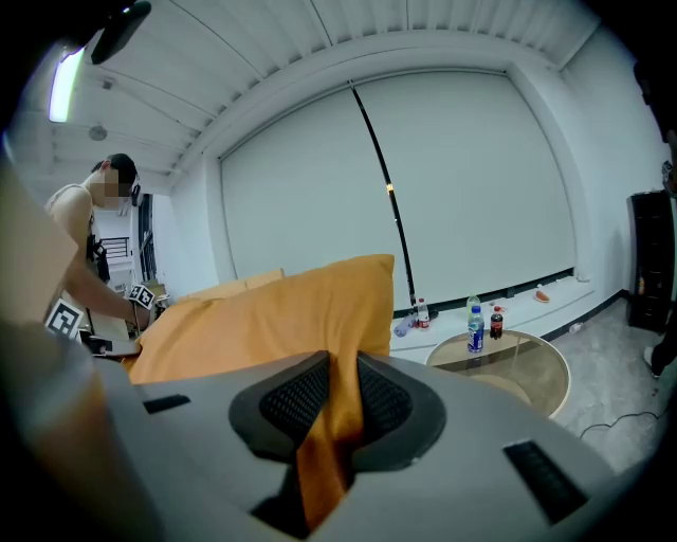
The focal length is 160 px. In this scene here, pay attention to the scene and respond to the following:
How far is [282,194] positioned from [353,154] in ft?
2.30

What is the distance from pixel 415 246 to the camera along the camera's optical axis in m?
1.08

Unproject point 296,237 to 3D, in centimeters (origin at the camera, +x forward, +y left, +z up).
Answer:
(133.9, 38.6, 30.0)

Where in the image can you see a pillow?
(336, 418)

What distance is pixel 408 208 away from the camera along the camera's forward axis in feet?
3.44

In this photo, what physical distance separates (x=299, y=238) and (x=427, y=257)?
40.46 inches

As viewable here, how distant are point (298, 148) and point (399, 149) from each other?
864mm

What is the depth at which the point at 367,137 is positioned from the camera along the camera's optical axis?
1.04 meters

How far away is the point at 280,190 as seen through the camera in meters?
1.31

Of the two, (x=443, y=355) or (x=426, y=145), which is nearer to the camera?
(x=443, y=355)

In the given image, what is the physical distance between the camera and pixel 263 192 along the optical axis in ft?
4.48

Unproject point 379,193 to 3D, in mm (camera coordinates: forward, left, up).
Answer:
(1094, -279, 584)

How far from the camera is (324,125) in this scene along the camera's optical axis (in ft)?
3.63

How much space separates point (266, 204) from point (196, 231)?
38.56 inches

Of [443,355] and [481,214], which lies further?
[481,214]

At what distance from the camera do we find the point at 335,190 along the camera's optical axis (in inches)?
46.40

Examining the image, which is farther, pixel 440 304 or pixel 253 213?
pixel 253 213

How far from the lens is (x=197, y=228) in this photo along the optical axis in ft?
4.71
